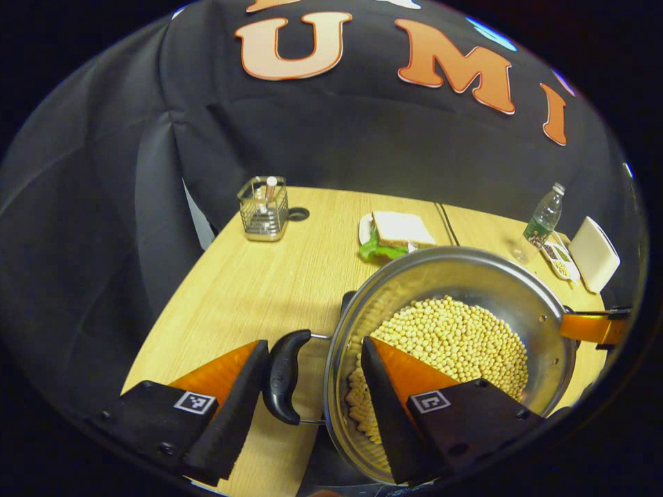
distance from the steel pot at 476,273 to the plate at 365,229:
23 cm
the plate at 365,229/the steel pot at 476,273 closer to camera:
The steel pot
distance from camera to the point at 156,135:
36 cm
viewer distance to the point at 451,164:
49 cm
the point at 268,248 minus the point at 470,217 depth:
-17 cm
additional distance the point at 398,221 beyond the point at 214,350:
20 cm
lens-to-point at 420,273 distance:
21 cm
